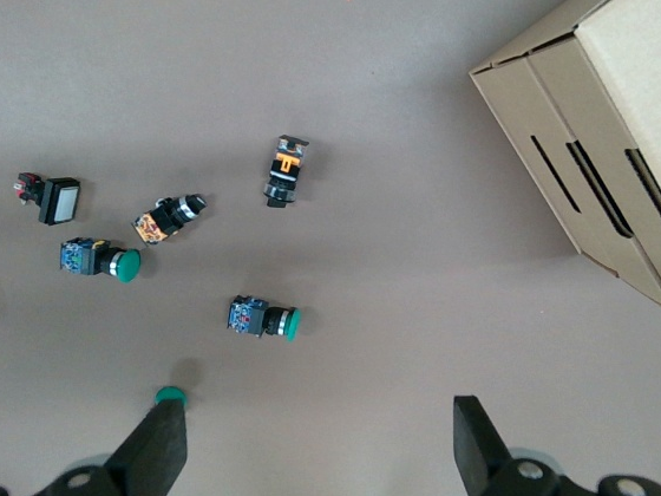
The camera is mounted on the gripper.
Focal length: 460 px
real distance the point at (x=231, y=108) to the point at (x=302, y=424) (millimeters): 399
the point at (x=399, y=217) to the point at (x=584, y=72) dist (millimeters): 283
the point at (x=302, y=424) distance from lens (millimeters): 596
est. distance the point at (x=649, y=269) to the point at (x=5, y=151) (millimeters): 648
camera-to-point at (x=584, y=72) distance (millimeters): 243
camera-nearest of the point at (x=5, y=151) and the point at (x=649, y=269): point at (x=649, y=269)
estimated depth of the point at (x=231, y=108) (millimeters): 490
